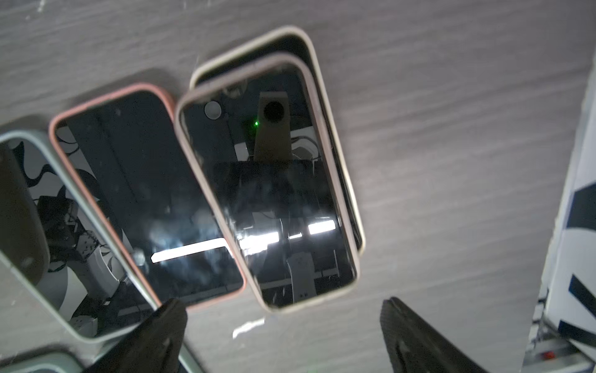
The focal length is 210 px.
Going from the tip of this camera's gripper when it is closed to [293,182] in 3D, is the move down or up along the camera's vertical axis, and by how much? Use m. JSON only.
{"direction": "up", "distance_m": 0.054}

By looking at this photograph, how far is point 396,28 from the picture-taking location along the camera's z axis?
0.124 meters

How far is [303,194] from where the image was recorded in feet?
0.465

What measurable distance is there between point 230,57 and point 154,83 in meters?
0.049

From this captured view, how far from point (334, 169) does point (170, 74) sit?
0.114 metres

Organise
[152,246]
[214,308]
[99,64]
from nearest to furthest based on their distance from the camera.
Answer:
[99,64] → [152,246] → [214,308]

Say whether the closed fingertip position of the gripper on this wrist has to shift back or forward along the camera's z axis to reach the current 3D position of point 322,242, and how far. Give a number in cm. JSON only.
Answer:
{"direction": "forward", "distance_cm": 5.6}

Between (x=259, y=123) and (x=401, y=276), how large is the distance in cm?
16.6

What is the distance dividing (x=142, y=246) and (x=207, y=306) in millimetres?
71

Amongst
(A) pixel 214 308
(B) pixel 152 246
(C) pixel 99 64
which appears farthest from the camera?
(A) pixel 214 308

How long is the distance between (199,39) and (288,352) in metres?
0.245

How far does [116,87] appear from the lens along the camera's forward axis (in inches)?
4.93

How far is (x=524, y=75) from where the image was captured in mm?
137

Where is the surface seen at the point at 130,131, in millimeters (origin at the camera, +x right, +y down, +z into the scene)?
(-98, -32, 128)

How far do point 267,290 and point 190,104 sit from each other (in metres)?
0.132

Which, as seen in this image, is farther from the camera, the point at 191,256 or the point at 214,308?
the point at 214,308

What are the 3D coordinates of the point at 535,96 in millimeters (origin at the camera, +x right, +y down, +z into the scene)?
(166, -57, 141)

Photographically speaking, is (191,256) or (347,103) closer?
(347,103)

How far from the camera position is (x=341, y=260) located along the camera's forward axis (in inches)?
6.13

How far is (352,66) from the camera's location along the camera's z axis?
0.424 ft

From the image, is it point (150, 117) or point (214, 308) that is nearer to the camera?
point (150, 117)

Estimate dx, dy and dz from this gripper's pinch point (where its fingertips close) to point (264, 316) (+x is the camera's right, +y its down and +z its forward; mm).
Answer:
(-23, 56, 90)

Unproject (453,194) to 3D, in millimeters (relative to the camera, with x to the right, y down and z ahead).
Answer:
(125, 5, 159)

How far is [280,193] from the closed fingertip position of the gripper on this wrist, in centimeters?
6.6

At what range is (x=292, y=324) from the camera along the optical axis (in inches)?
7.43

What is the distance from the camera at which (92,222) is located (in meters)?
0.142

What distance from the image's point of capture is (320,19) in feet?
0.397
